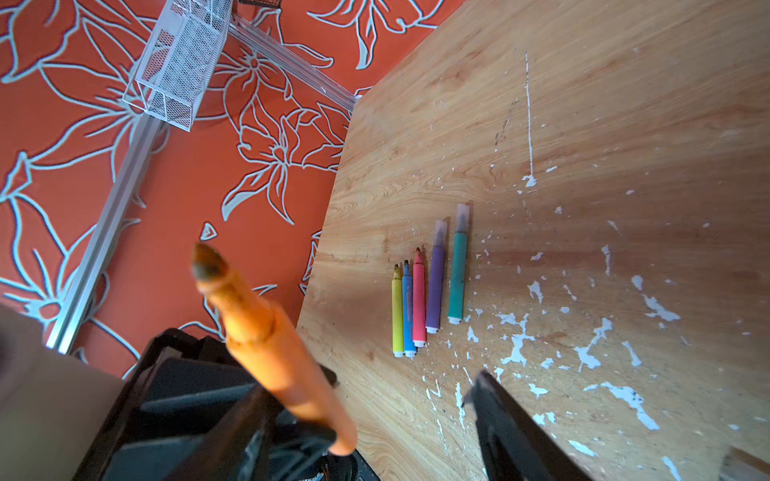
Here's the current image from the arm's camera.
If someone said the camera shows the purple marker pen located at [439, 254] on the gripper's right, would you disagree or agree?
Agree.
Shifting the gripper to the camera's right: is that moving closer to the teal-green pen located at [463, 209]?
Yes.
